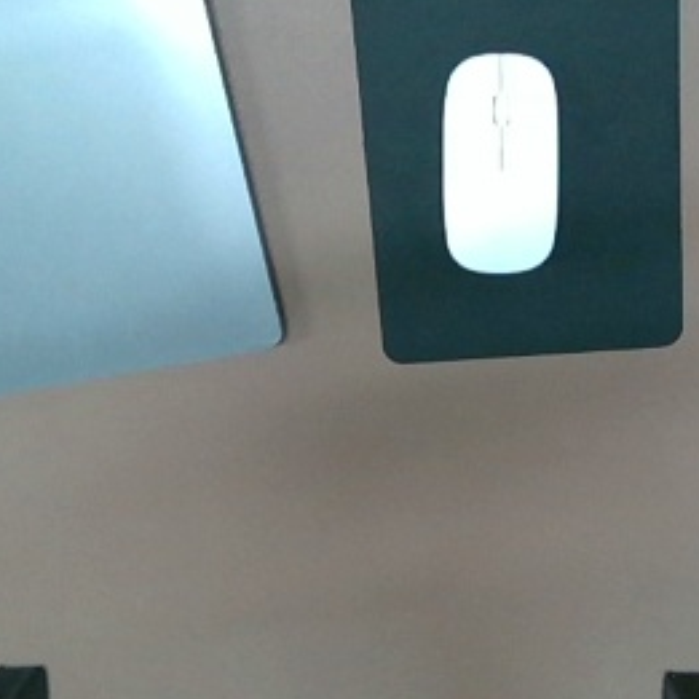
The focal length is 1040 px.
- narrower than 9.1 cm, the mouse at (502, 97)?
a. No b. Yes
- b
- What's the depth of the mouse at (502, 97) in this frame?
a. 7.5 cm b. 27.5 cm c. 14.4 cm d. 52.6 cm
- d
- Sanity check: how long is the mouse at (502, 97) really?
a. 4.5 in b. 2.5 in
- a
